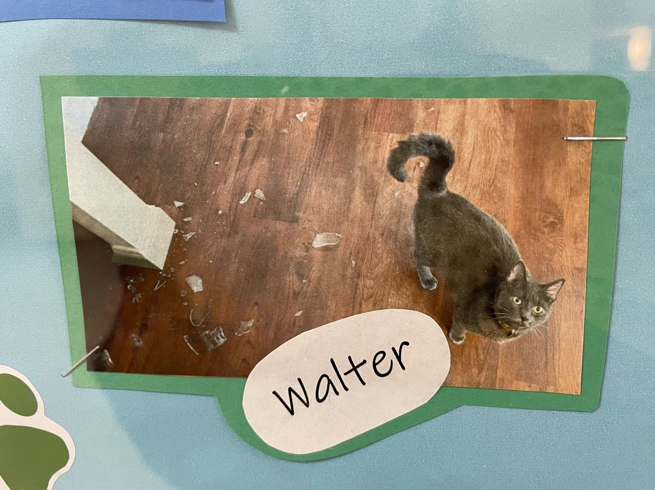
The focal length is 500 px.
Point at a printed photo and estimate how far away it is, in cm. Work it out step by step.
Pixel: (332, 230)
Edges: (73, 223), (584, 234)
Size in the image = √((584 − 73)² + (234 − 223)²) = 511 px
Real size ≈ 10.6 cm
Depth = focal length × real size / size in the image = 500 × 10.6 / 511 = 10.4 cm
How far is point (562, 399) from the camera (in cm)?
10.4
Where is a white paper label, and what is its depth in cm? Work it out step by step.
Pixel: (345, 380)
Edges: (247, 417), (445, 338)
Size in the image = √((445 − 247)² + (417 − 338)²) = 213 px
Real size ≈ 4.5 cm
Depth = focal length × real size / size in the image = 500 × 4.5 / 213 = 10.6 cm
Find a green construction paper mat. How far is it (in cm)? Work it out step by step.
Pixel: (359, 87)
Edges: (56, 213), (614, 232)
Size in the image = √((614 − 56)² + (232 − 213)²) = 558 px
Real size ≈ 11.4 cm
Depth = focal length × real size / size in the image = 500 × 11.4 / 558 = 10.2 cm
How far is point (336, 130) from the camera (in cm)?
10.1
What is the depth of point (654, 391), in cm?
10.3
